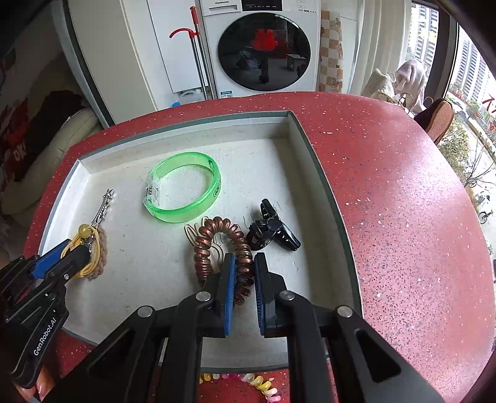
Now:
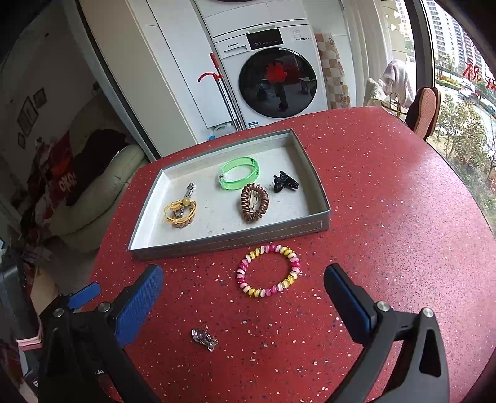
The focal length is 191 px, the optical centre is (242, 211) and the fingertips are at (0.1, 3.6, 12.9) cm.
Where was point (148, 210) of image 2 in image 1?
[55, 224]
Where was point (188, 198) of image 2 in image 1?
[99, 222]
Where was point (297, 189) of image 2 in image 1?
[296, 250]
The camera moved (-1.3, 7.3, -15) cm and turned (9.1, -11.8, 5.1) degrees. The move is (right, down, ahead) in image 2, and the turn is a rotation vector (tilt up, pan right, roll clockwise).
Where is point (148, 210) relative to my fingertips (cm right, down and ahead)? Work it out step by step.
Same point in image 1: (55, 224)
Lens distortion: too large to triangulate
Depth ~ 32.6 cm
Right of the camera ~ -17.7 cm
Down from the camera ~ -0.3 cm
From the fingertips = (right, down, depth) - fingertips = (-17.7, -0.3, 32.6) - (0.1, 3.6, 12.9) = (-17.8, -3.9, 19.7) cm
If I closed now, would that point be between the fingertips? no
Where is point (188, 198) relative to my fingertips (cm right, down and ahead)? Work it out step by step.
Same point in image 1: (99, 222)
Lens distortion: large, but it mostly cancels out here
Corrected for the turn = (99, 222) rotated by (-9.1, 11.8, -5.1) degrees = (153, 260)
Disparity in y = 260 - 198 = 62 px
Pixels from centre = 260 - 211 = 49 px
Depth = (focal length * move down - pixels from centre * move ahead) / disparity = (191 * 7.3 - 49 * (-15)) / 62 = (1394.3 - (-735)) / 62 = 2129.3 / 62 = 34.3 cm
Right of the camera ~ -10.0 cm
Down from the camera ~ -2.5 cm
From the fingertips = (right, down, depth) - fingertips = (-10.0, -2.5, 34.3) - (0.1, 3.6, 12.9) = (-10.1, -6.1, 21.4) cm
If I closed now, would that point be between the fingertips? no
